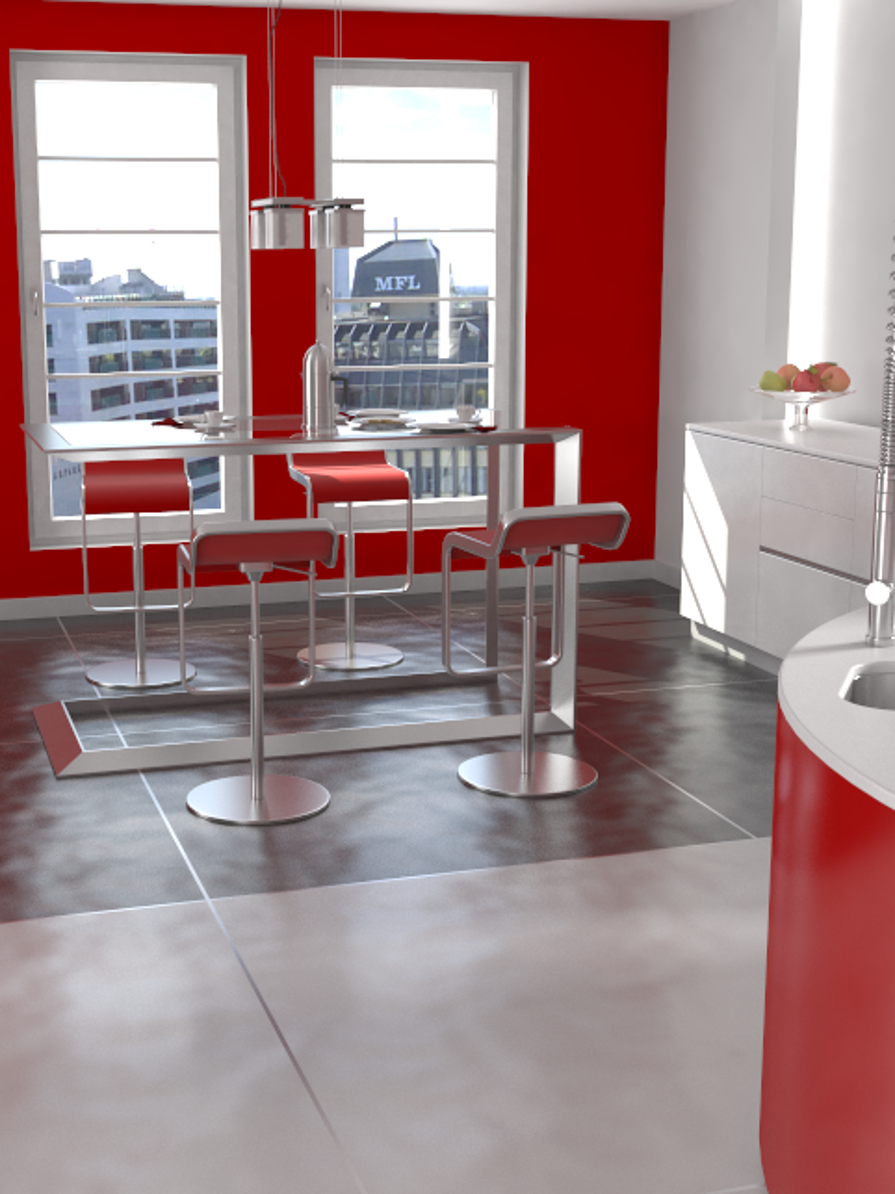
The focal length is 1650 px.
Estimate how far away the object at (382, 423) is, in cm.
545.1
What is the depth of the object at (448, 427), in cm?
526.9
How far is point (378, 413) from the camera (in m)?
5.74
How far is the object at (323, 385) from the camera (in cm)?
538.6
